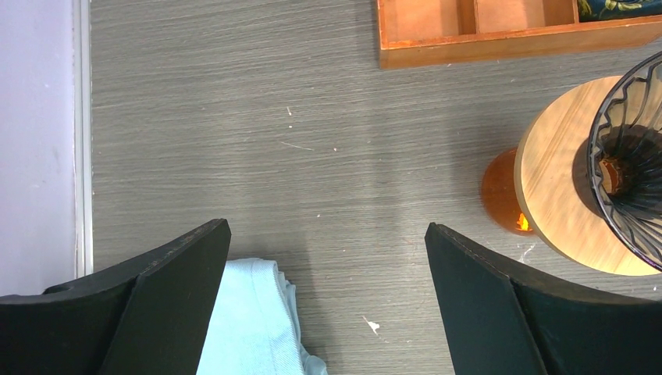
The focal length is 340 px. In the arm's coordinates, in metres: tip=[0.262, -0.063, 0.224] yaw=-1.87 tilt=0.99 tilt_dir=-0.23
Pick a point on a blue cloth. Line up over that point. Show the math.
Blue cloth: at (254, 347)
Spot straight below the gripper: (349, 229)
Error right in the picture ≈ -0.085 m
Error up in the picture ≈ -0.106 m
Picture right, in the arm's axes = (cos(yaw), sin(yaw)) = (cos(-1.87), sin(-1.87)) = (-0.295, -0.956)
Picture up, in the arm's axes = (-sin(yaw), cos(yaw)) = (0.956, -0.295)
Move = error right × picture right + error up × picture up = -0.085 × (-0.295, -0.956) + (-0.106) × (0.956, -0.295) = (-0.076, 0.113) m
New position = tip + move = (0.262, -0.063) + (-0.076, 0.113) = (0.186, 0.050) m
Distance to move = √((-0.076)² + 0.113²) = 0.136 m
Lined up already (within 0.02 m)? 0.136 ≥ 0.02, so no
